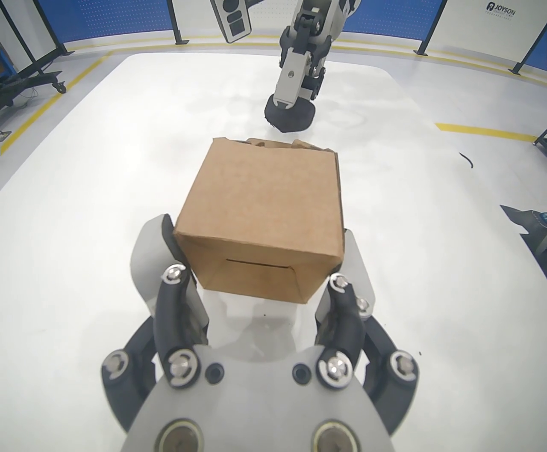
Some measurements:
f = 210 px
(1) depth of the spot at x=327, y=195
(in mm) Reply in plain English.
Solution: I'd estimate 109 millimeters.
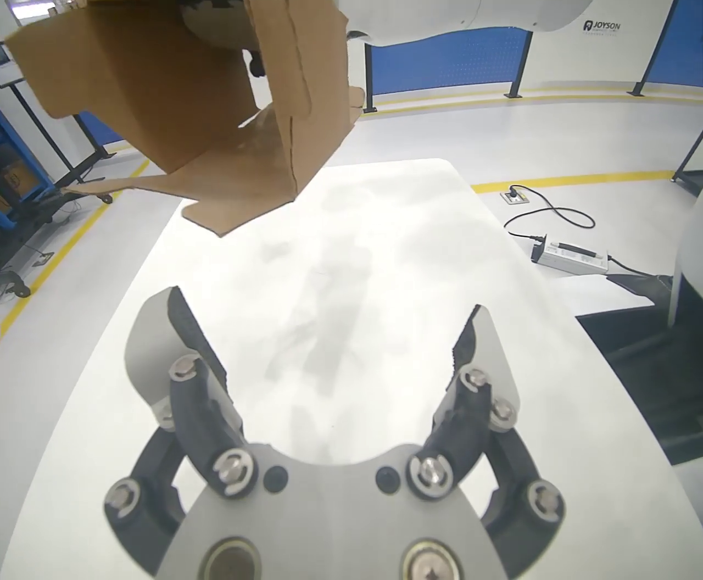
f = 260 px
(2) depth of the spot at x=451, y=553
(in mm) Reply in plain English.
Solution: I'd estimate 46 millimeters.
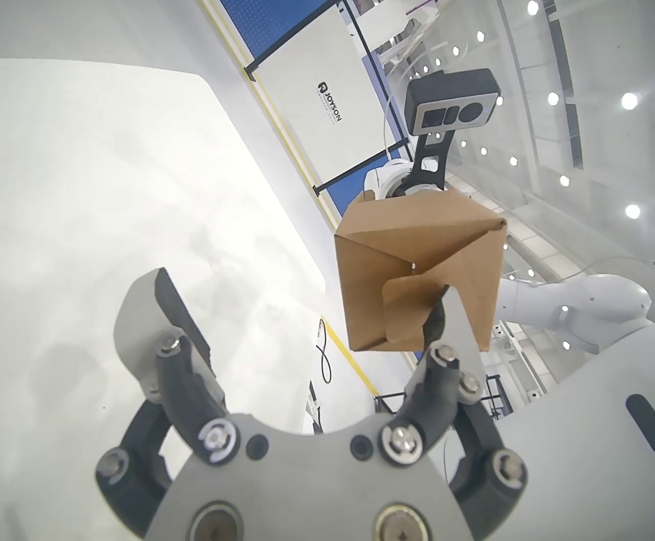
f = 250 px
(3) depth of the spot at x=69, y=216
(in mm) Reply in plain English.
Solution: I'd estimate 215 millimeters.
